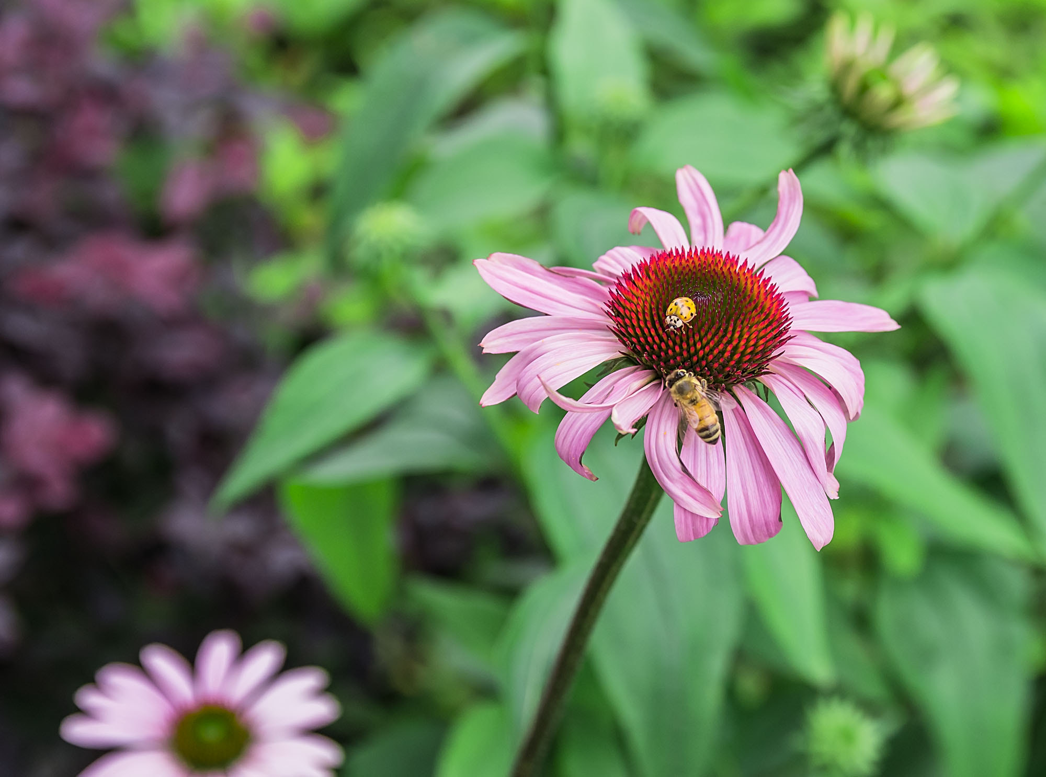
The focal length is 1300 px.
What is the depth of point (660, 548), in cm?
29.6
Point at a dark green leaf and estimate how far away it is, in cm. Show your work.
Location: (324, 404)
Endpoints: (213, 496), (406, 342)
Size in pixels = √((406 - 213)² + (496 - 342)²) = 247 px
True size ≈ 6.8 cm
Depth = focal length × true size / size in pixels = 1300 × 6.8 / 247 = 35.8 cm
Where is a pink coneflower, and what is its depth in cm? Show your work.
Location: (707, 345)
Endpoints: (493, 254), (842, 439)
Size in pixels = √((842 - 493)² + (439 - 254)²) = 395 px
True size ≈ 6.6 cm
Depth = focal length × true size / size in pixels = 1300 × 6.6 / 395 = 21.7 cm
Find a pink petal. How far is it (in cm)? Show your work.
Location: (791, 467)
Endpoints: (742, 386), (828, 540)
Size in pixels = √((828 - 742)² + (540 - 386)²) = 176 px
True size ≈ 2.8 cm
Depth = focal length × true size / size in pixels = 1300 × 2.8 / 176 = 20.7 cm
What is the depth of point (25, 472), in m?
0.399
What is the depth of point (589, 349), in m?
0.216
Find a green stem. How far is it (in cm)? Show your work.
Location: (763, 187)
Endpoints: (723, 217), (838, 137)
Size in pixels = √((838 - 723)² + (217 - 137)²) = 140 px
True size ≈ 3.6 cm
Depth = focal length × true size / size in pixels = 1300 × 3.6 / 140 = 33.4 cm
